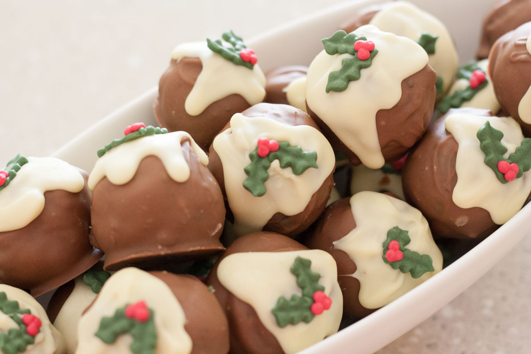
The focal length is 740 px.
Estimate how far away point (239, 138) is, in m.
0.201
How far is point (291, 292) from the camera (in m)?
0.190
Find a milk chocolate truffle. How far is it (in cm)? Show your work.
Position in the image: (154, 201)
Edges: (135, 124), (170, 261)
Size in the image = sqrt((170 - 135)^2 + (261 - 124)^2) = 141 px
Real size: about 3.7 cm
Distance from the camera = focal length * real size / size in the image = 740 * 3.7 / 141 = 19.4 cm
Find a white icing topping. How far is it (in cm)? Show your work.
Position in the image: (364, 91)
Edges: (336, 134), (398, 37)
Size in the image = sqrt((398 - 336)^2 + (134 - 37)^2) = 115 px
Real size: about 3.2 cm
Distance from the camera = focal length * real size / size in the image = 740 * 3.2 / 115 = 20.6 cm
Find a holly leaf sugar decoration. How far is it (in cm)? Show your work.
Position in the image: (271, 155)
Edges: (245, 174), (313, 150)
Size in the image = sqrt((313 - 245)^2 + (174 - 150)^2) = 72 px
Real size: about 1.9 cm
Distance from the camera = focal length * real size / size in the image = 740 * 1.9 / 72 = 19.5 cm
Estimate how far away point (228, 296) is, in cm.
19.3
